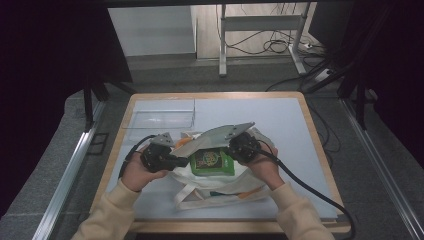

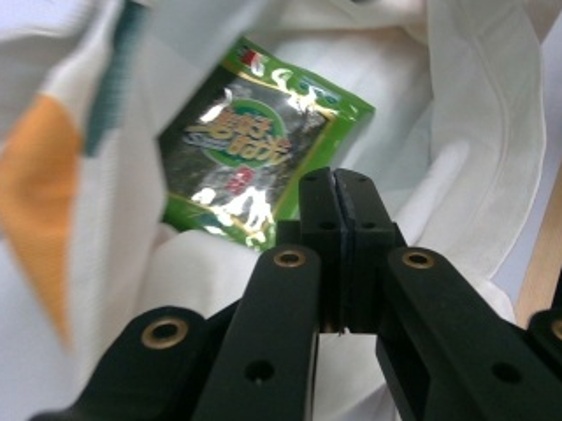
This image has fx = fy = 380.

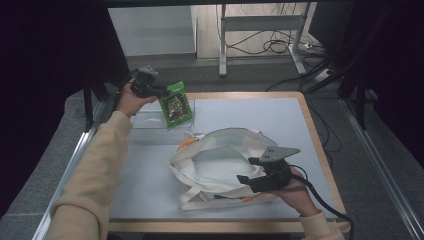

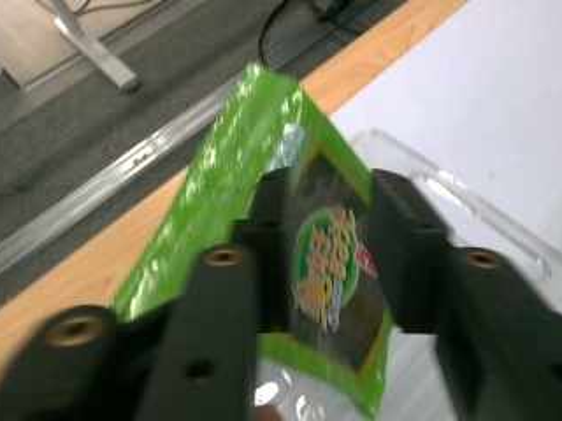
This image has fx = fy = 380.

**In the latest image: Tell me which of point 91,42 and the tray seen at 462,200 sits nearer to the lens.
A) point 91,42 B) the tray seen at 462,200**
B)

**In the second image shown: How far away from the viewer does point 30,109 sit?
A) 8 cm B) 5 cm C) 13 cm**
C)

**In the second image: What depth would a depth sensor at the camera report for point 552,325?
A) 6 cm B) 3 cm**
A)

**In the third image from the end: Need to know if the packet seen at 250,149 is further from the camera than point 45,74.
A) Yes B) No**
A)

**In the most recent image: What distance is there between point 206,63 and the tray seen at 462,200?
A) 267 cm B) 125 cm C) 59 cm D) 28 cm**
B)

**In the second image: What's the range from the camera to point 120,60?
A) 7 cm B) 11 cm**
B)

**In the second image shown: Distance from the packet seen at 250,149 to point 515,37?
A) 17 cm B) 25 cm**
A)

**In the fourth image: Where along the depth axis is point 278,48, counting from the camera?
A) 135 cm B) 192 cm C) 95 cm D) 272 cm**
A)

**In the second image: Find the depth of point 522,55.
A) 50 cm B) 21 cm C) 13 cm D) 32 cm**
B)

